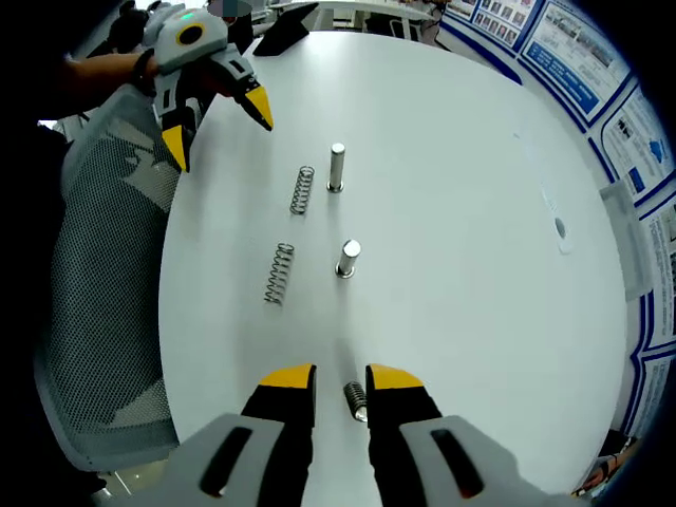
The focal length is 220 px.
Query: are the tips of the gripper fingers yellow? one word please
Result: yes
Query: Camera-to-fitted spring at pixel (357, 397) range? Reply in plain English.
Result: It's roughly 14.3 cm from the lens.
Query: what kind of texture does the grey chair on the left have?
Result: a fine mesh
Query: What's the spatial distance between the fitted spring at pixel (357, 397) and point (225, 287)? Reply in plain English.
Result: Roughly 15.0 cm in a straight line.
Query: Give me the range from the camera to point (482, 196). Reply in plain English.
Result: Somewhere near 24.2 cm.
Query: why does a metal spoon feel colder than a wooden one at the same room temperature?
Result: metal conducts heat away from your hand faster than wood does.
Query: Not the pixel distance, the real one: how far is point (186, 256) from point (276, 181)? Reply in plain English.
Result: About 12.6 cm.
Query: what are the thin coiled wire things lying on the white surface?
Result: metal springs
